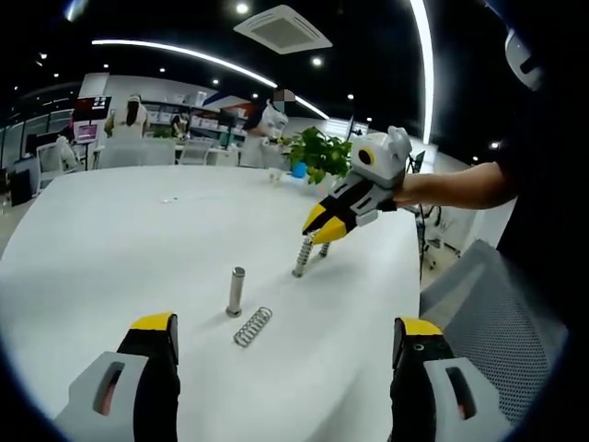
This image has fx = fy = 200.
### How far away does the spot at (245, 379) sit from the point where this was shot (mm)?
123

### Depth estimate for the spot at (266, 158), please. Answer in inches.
57.4

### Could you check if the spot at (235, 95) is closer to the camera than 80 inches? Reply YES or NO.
NO

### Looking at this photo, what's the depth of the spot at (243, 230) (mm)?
386

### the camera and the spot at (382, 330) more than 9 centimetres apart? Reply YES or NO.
YES

